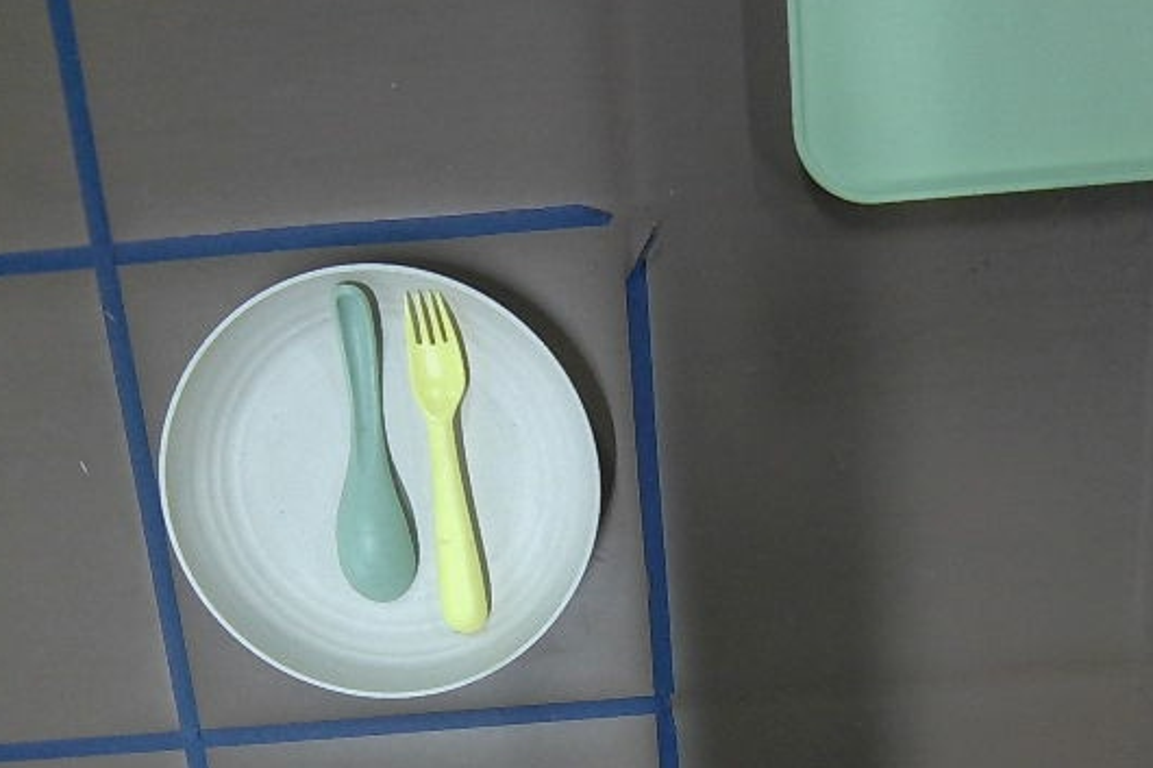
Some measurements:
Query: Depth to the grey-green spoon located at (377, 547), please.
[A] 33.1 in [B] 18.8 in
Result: B
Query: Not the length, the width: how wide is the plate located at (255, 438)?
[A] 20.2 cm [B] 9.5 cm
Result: A
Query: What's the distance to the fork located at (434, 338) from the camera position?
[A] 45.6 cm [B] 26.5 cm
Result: A
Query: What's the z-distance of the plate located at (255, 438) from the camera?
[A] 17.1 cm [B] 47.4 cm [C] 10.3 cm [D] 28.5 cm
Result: B
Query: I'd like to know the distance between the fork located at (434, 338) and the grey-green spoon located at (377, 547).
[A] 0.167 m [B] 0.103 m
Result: B
